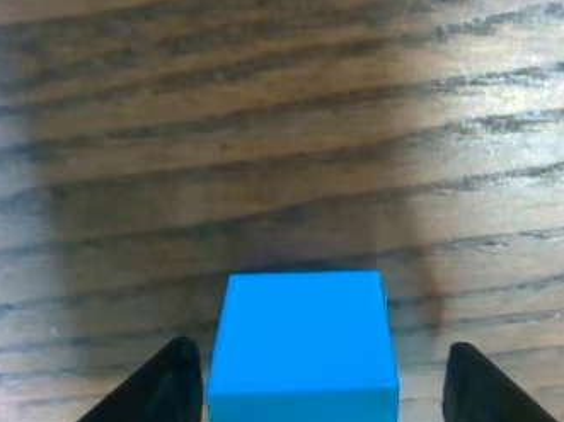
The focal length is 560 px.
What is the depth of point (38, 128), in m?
0.08
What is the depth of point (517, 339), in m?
0.10
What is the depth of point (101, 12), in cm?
7.4
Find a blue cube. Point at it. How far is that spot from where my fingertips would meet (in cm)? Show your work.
Where the fingertips would meet: at (321, 371), depth ≈ 9.9 cm
Blue cube: at (305, 370), depth ≈ 7.5 cm
Forward = object depth - fingertip depth = 7.5 - 9.9 = -2.4 cm
Right of the fingertips ≈ -0.2 cm
Down from the fingertips ≈ -0.8 cm
Total distance = √(forward² + right² + down²) = √((-2.4)² + (-0.2)² + (-0.8)²) = 2.5 cm
